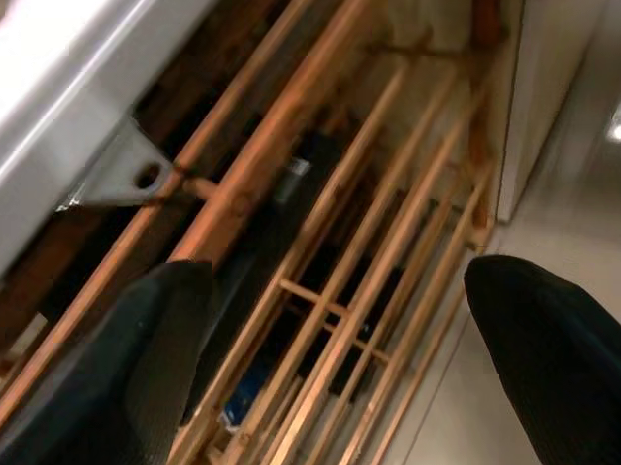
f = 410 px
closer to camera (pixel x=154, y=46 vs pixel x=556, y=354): Pixel x=556, y=354
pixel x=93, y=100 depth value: 12 centimeters
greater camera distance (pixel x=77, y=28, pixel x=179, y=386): Pixel x=77, y=28
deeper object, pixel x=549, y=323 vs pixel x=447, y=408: Pixel x=447, y=408
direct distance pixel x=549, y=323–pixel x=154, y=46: 13 centimeters
